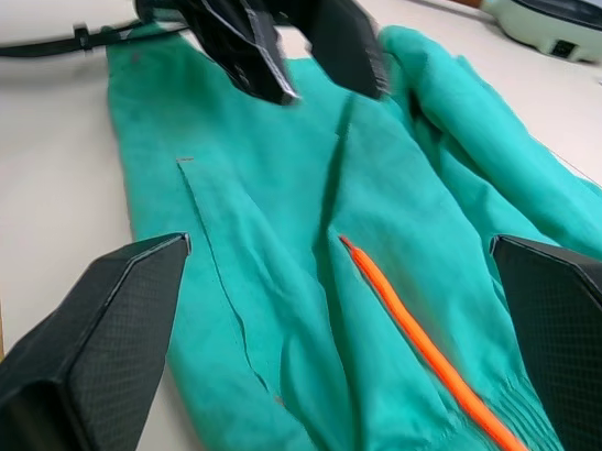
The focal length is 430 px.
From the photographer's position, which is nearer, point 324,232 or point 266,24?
point 266,24

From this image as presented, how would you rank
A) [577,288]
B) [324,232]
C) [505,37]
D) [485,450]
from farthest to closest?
[505,37], [324,232], [485,450], [577,288]

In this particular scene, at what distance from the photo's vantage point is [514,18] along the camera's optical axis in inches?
23.01

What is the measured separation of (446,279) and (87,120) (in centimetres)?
21.4

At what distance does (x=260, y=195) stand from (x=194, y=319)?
8.0cm

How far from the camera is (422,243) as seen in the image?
7.74 inches

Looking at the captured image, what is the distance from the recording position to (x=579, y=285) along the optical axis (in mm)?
68

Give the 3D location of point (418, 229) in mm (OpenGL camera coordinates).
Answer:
(56, -2, -203)

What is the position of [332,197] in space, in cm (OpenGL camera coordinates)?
(1.7, 1.5, -22.5)

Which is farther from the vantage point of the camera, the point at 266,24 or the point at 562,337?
the point at 266,24

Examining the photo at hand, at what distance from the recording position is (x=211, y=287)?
0.169 m

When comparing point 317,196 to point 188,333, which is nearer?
point 188,333

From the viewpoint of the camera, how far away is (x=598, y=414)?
6.3 centimetres

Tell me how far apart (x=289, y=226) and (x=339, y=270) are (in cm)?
3.8

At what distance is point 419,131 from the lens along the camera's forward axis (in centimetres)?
30.2

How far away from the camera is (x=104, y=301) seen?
0.065 m

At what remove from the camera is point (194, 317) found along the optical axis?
6.23 inches

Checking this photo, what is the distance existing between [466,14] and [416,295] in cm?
65.5

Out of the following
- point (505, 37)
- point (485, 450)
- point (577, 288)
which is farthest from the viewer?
point (505, 37)

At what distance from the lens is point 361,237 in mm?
199

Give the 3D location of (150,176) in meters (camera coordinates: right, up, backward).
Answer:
(-0.075, 0.024, -0.216)

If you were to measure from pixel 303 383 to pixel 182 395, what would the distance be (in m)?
0.040

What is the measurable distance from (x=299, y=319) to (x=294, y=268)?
0.024 metres
